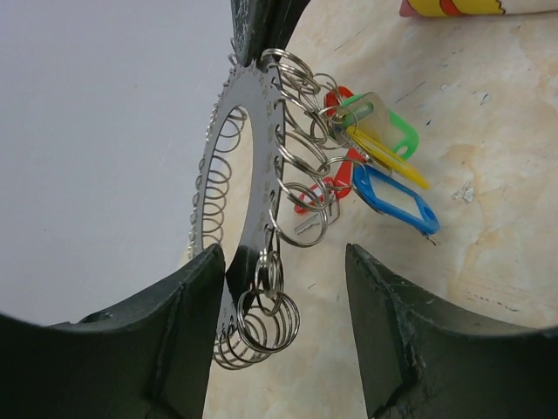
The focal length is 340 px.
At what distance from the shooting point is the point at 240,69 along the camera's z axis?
16.7 centimetres

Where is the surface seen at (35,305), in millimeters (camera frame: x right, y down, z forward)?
(-334, 129, 454)

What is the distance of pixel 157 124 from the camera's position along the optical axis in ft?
1.692

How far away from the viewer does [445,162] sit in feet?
0.621

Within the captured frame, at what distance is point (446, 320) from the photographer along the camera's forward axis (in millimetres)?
75

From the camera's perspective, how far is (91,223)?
1.577 feet

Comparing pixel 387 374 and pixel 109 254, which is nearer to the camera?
pixel 387 374

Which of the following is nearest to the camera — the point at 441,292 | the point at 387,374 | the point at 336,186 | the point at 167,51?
the point at 387,374

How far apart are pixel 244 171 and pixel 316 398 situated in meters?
0.313

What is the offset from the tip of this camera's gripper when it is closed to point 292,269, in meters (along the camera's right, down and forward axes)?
(0.006, 0.028, 0.122)

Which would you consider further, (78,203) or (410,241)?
(78,203)

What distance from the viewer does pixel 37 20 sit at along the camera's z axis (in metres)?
0.437

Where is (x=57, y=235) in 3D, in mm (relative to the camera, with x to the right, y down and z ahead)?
(-310, 34, 461)

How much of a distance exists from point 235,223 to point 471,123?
28.1 cm

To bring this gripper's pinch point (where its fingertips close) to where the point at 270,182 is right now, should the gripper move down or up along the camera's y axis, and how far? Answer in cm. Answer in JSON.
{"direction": "up", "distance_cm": 2.8}

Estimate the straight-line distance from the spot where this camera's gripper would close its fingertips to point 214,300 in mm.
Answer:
38

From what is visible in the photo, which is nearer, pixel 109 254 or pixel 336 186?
pixel 336 186

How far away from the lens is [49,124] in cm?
45.0

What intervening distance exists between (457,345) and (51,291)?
1.781 ft

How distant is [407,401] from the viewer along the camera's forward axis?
0.075m

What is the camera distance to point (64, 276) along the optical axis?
0.468m

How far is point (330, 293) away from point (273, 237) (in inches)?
4.76

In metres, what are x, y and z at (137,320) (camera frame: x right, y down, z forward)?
(-0.031, 0.023, 0.071)

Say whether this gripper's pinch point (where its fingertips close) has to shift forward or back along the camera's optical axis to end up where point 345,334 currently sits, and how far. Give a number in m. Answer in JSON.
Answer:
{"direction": "forward", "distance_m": 0.048}

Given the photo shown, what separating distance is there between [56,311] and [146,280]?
0.122 m

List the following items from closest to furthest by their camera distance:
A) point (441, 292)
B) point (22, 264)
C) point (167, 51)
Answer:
point (441, 292), point (22, 264), point (167, 51)

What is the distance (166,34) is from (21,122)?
23.6cm
